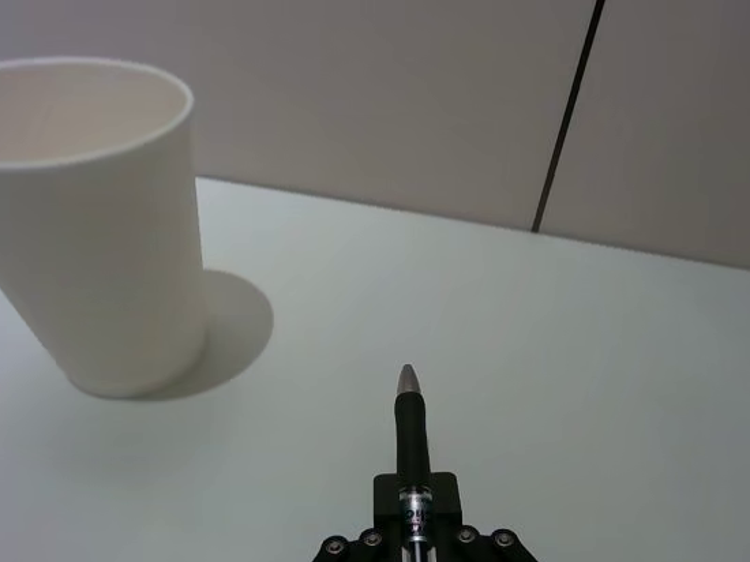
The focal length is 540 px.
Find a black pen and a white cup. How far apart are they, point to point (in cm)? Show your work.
Black pen: pixel (412, 449), depth ≈ 16.2 cm
White cup: pixel (85, 224), depth ≈ 16.8 cm
Difference in the image plane ≈ 12.4 cm
Depth difference = 16.8 - 16.2 = 0.6 cm
Total distance = √(difference in the image plane² + depth difference²) = √(12.4² + 0.6²) = 12.4 cm
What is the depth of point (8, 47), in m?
0.333
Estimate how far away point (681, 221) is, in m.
0.333
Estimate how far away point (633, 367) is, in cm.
26.4
